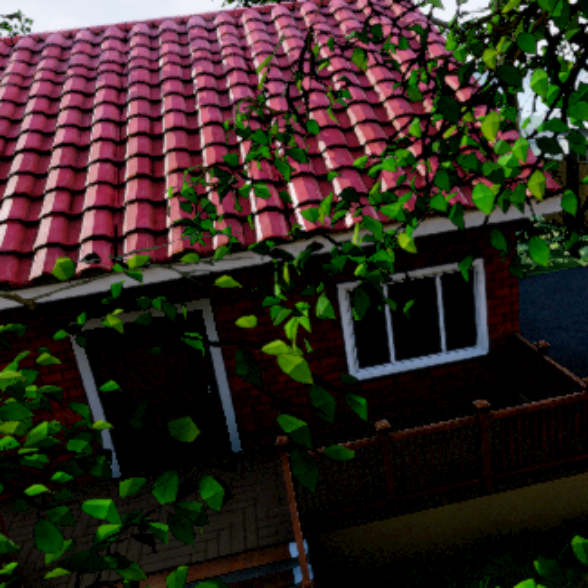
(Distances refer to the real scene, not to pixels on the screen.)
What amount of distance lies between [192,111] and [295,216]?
286 centimetres

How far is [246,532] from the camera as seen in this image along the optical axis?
6.40 meters

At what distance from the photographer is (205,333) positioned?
7.57 metres

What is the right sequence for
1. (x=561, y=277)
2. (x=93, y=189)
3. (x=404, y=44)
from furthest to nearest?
(x=561, y=277) > (x=93, y=189) > (x=404, y=44)

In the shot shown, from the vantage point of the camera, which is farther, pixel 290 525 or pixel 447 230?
pixel 447 230

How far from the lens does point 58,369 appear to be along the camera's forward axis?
746 cm

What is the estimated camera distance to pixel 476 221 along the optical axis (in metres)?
6.84

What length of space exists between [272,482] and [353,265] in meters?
2.92

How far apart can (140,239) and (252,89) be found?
11.7 ft

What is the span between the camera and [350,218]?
670 centimetres

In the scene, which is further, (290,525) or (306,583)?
(290,525)

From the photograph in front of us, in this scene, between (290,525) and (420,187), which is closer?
(290,525)

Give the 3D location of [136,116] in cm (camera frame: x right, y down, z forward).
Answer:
(-223, -254, 846)

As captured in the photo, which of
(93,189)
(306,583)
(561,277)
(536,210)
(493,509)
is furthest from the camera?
(561,277)

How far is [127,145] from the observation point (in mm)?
8080

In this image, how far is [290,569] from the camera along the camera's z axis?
238 inches

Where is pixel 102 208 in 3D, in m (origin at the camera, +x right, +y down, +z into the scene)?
(-2.29, -1.02, 7.13)

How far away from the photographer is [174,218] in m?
6.88

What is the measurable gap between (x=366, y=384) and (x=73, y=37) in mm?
8162

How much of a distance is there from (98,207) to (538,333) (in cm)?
894

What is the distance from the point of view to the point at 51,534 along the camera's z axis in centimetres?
83

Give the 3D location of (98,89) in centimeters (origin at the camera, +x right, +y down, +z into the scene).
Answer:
(-298, -314, 912)

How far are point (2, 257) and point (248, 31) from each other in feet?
19.7
